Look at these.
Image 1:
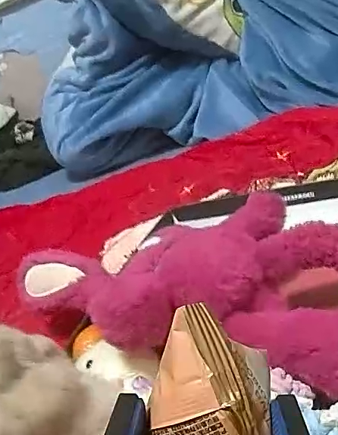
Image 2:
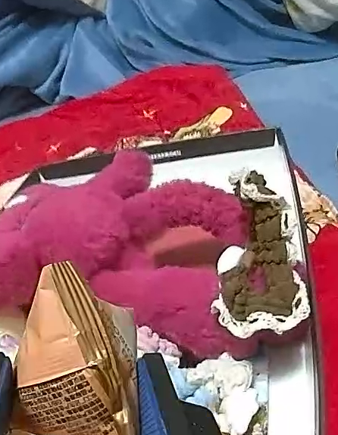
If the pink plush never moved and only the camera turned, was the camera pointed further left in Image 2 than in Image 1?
no
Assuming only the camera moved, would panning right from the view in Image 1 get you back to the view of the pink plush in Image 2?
yes
